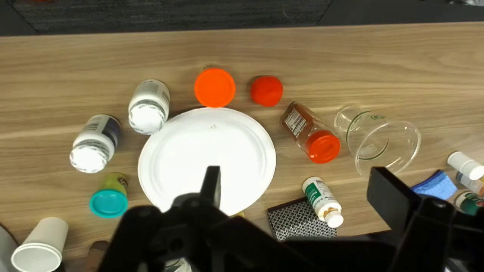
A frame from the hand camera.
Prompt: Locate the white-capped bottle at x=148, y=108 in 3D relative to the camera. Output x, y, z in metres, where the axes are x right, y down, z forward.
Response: (-0.106, -0.033, 0.310)

